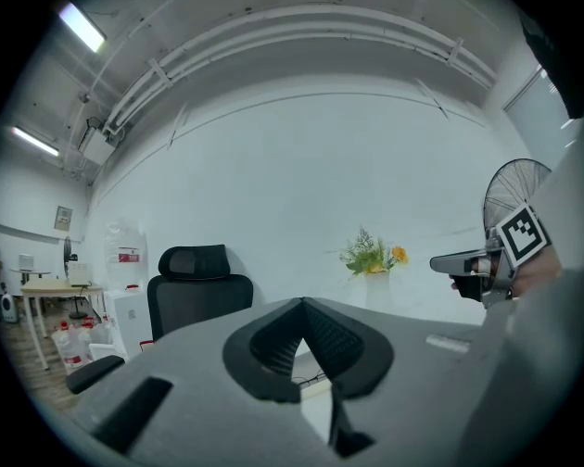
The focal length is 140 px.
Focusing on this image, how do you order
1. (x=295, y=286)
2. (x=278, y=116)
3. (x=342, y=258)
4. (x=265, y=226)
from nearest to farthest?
(x=342, y=258) < (x=295, y=286) < (x=265, y=226) < (x=278, y=116)

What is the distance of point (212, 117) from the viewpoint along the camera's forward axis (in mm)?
853

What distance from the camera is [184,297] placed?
1.653 ft

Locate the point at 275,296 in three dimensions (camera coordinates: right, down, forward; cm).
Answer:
(-7.3, 28.3, 59.0)

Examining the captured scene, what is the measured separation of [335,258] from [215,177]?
0.791 m

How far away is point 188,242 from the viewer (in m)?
0.702

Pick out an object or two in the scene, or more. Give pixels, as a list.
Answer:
- glasses case [313, 392]

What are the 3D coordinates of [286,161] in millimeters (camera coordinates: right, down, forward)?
(-28, -375, 680)

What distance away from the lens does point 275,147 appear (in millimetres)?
705

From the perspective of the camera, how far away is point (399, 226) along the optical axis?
1.803 ft

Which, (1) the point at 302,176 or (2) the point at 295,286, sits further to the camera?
(1) the point at 302,176

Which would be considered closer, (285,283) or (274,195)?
(285,283)

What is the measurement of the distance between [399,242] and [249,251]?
0.690 m

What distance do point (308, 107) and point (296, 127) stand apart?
8.67 inches

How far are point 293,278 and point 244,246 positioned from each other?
10.84 inches

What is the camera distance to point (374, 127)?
639 mm

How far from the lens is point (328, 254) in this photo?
0.584m

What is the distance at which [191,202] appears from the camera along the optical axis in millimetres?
741
